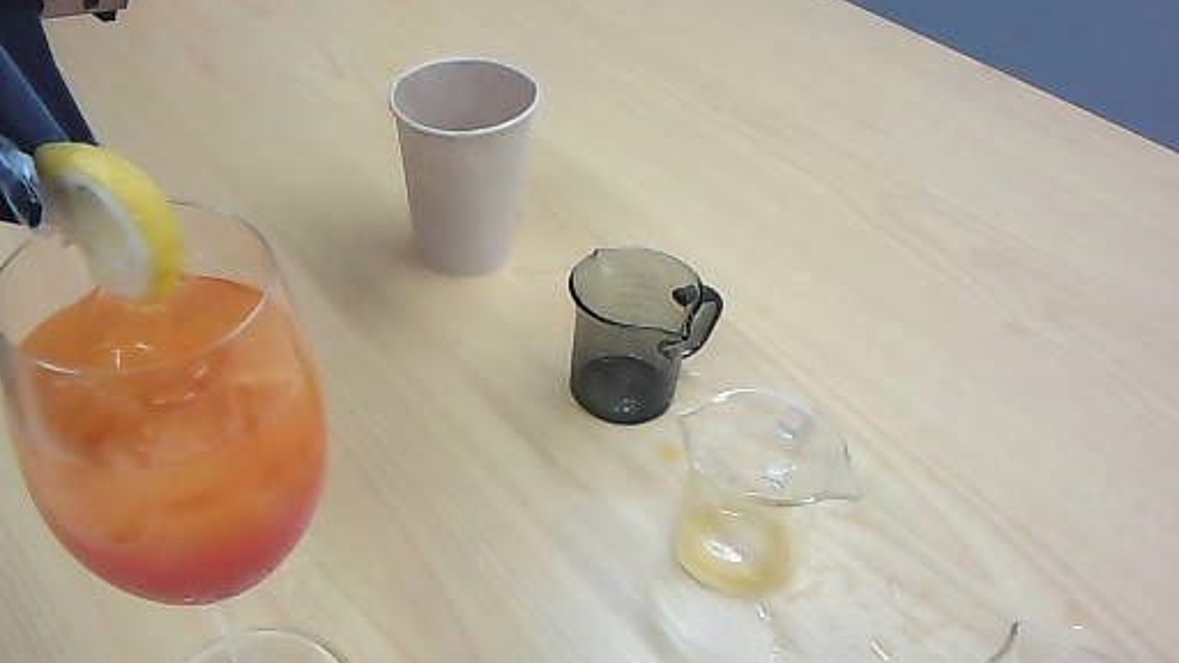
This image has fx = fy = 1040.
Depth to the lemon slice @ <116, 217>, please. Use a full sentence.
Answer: The lemon slice @ <116, 217> appears at a camera distance of 24.7 centimetres.
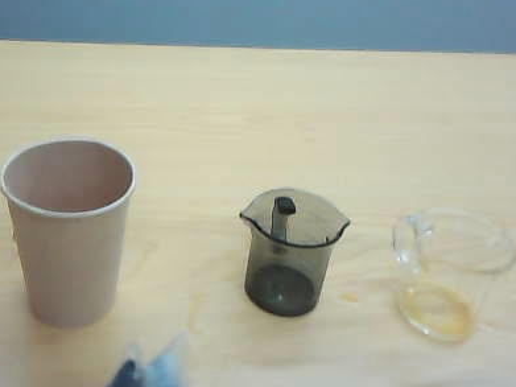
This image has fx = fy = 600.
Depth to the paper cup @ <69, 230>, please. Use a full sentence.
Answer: The paper cup @ <69, 230> appears at a camera distance of 30.6 centimetres.
